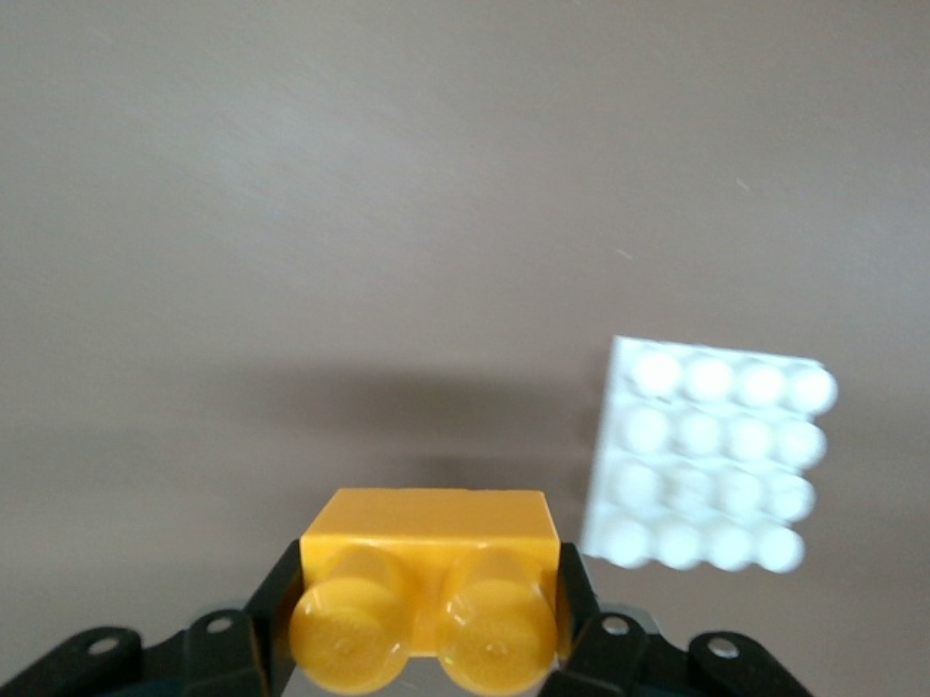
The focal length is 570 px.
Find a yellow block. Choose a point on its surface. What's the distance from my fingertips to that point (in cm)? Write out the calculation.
Where the fingertips would meet: at (434, 567), depth ≈ 16.4 cm
Yellow block: at (417, 572), depth ≈ 13.3 cm
Ahead = object depth - fingertip depth = 13.3 - 16.4 = -3.1 cm
Right of the fingertips ≈ -0.2 cm
Down from the fingertips ≈ -1.1 cm
Straight-line distance = sqrt(ahead^2 + right^2 + down^2) = sqrt((-3.1)^2 + (-0.2)^2 + (-1.1)^2) = 3.3 cm
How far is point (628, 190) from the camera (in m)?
0.301
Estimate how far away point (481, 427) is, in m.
0.308
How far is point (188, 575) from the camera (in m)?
0.293
